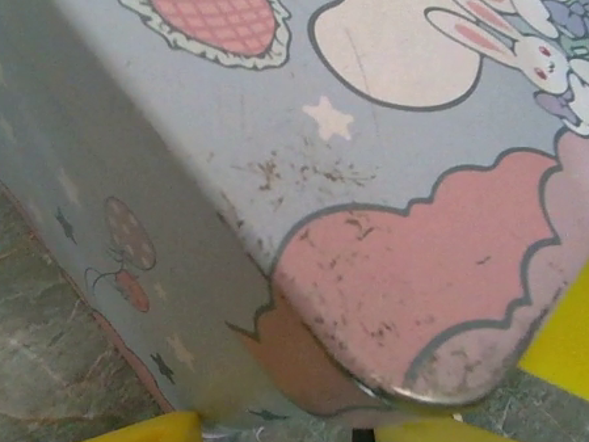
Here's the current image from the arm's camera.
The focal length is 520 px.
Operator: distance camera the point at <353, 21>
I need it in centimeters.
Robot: roughly 6.4 centimeters
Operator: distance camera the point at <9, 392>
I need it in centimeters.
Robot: roughly 9.6 centimeters
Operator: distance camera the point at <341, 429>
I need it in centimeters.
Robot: roughly 12.3 centimeters
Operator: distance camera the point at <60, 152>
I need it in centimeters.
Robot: roughly 7.0 centimeters
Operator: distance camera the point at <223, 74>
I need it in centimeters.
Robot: roughly 5.2 centimeters
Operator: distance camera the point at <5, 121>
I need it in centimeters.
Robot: roughly 8.2 centimeters
